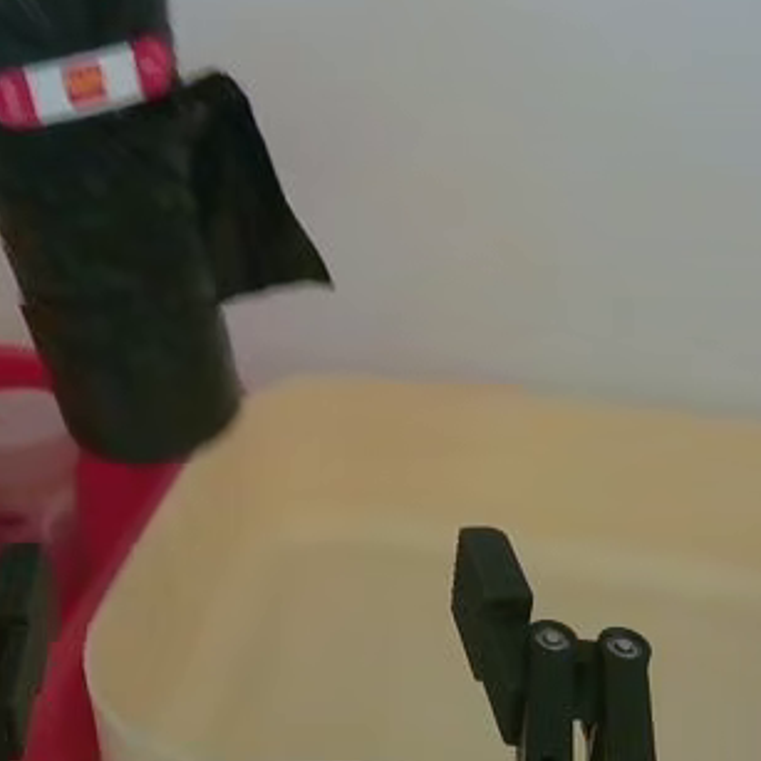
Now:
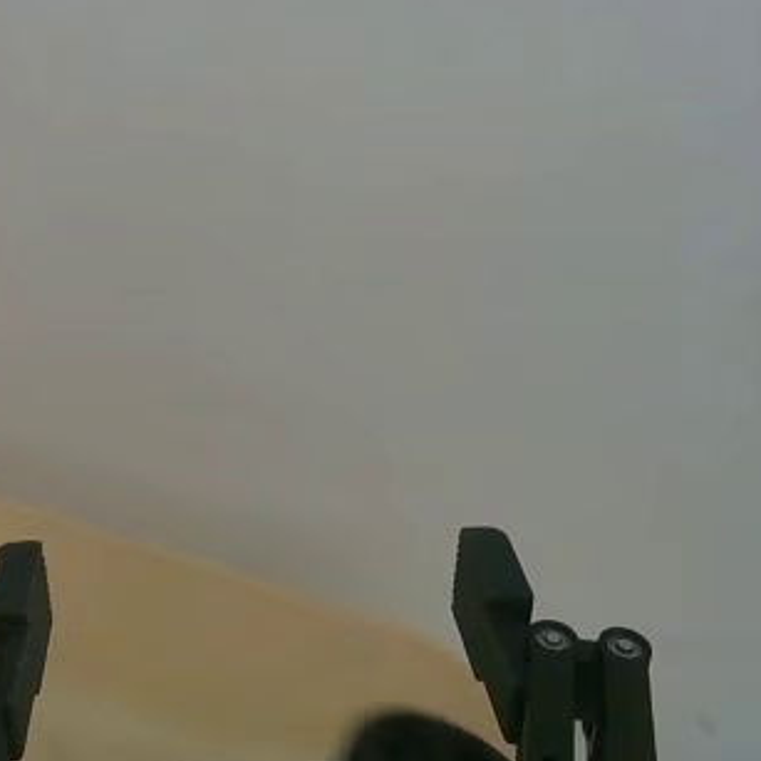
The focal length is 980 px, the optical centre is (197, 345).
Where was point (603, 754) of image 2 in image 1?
on the gripper
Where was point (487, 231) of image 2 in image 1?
out of view
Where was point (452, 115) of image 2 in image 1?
out of view
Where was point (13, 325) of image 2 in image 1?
[595, 268]
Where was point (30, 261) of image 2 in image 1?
[605, 211]
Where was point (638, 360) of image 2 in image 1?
out of view
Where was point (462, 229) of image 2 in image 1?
out of view
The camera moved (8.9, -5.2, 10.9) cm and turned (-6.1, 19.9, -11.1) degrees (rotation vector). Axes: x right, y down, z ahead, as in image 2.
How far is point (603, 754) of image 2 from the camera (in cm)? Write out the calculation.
Same point in image 1: it moves with the camera, so can't triangulate
Depth ≈ 12.9 cm
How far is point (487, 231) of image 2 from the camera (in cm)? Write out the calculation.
Same point in image 1: out of view, so can't triangulate
Depth ≈ 29.7 cm
